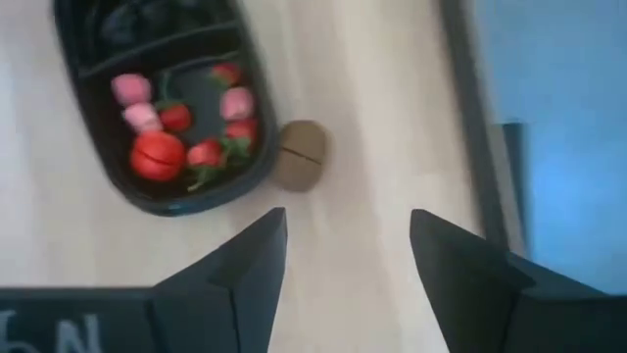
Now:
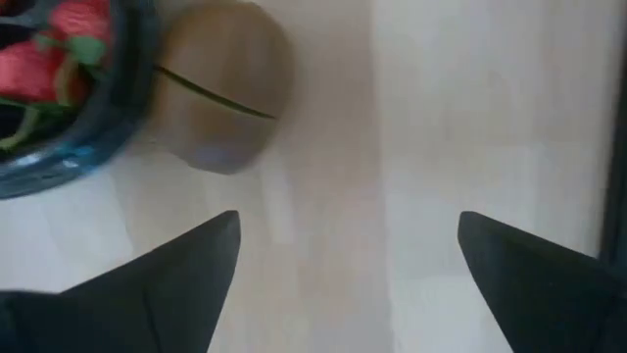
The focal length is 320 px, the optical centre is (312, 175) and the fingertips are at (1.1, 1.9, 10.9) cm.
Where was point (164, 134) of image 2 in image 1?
[278, 177]
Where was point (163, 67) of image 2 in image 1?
[281, 146]
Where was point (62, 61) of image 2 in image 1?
[224, 149]
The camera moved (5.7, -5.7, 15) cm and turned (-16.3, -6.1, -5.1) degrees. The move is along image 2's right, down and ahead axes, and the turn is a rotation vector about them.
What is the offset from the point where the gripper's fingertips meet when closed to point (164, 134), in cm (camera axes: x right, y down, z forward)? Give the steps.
In image 1: (278, 177)
Lens distortion: small
With the camera's turn undone = (278, 177) rotated by (16.3, 6.1, 5.1) degrees = (316, 82)
Disparity in x = 316 - 164 = 152 px
Pixels from centre = 316 - 312 = 4 px
Depth = (focal length * move right - pixels from centre * move ahead) / disparity = (320 * 5.7 - 4 * 15) / 152 = (1824 - 60) / 152 = 1764 / 152 = 11.6 cm
Right of the camera = (x - centre x) * depth / focal length = (164 - 312) * 11.6 / 320 = -5.4 cm
Down from the camera = (y - centre y) * depth / focal length = (134 - 175) * 11.6 / 320 = -1.5 cm
Offset = (right, down, depth) - fingertips = (-5.4, -1.5, 11.6) - (1.1, 1.9, 10.9) = (-6.5, -3.4, 0.7) cm
If I closed now, would that point be between the fingertips? no
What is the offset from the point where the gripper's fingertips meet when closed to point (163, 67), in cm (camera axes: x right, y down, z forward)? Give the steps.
In image 1: (281, 146)
Lens distortion: small
With the camera's turn undone = (281, 146) rotated by (16.3, 6.1, 5.1) degrees = (322, 48)
Disparity in x = 322 - 163 = 159 px
Pixels from centre = 322 - 312 = 10 px
Depth = (focal length * move right - pixels from centre * move ahead) / disparity = (320 * 5.7 - 10 * 15) / 159 = (1824 - 150) / 159 = 1674 / 159 = 10.5 cm
Right of the camera = (x - centre x) * depth / focal length = (163 - 312) * 10.5 / 320 = -4.9 cm
Down from the camera = (y - centre y) * depth / focal length = (67 - 175) * 10.5 / 320 = -3.5 cm
Offset = (right, down, depth) - fingertips = (-4.9, -3.5, 10.5) - (1.1, 1.9, 10.9) = (-6.0, -5.4, -0.4) cm
If I closed now, would that point be between the fingertips? no
